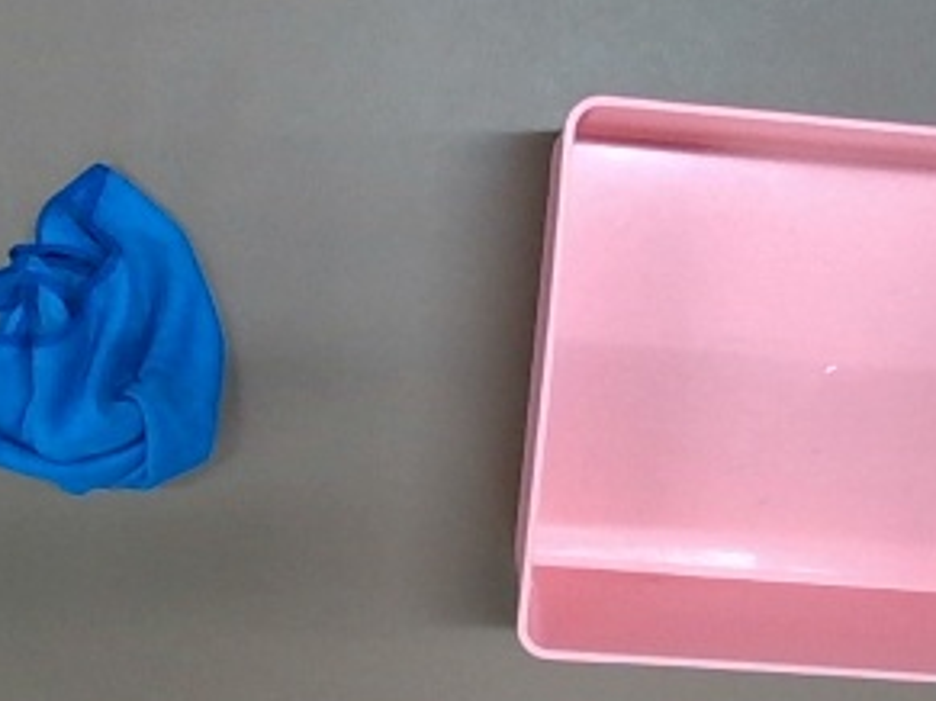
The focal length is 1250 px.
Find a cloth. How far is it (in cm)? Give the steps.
Position in the image: (94, 381)
Edges: (4, 465), (195, 256)
Apparent size = sqrt((195 - 4)**2 + (465 - 256)**2) = 283 px
Real size ~ 13.7 cm
Depth = focal length * real size / apparent size = 1250 * 13.7 / 283 = 60.5 cm
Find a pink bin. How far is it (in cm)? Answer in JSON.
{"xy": [902, 400], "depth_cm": 63.3}
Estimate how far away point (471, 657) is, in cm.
65.2
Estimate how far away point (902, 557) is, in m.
0.646
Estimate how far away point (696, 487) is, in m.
0.638
